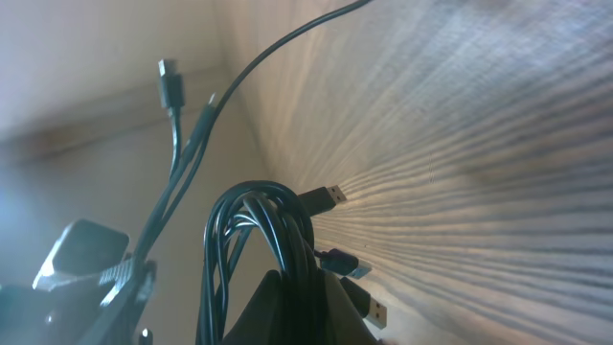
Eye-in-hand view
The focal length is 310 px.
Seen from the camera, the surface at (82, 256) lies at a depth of 22 centimeters.
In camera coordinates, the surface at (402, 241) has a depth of 27 centimeters.
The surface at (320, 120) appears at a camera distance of 35 centimeters.
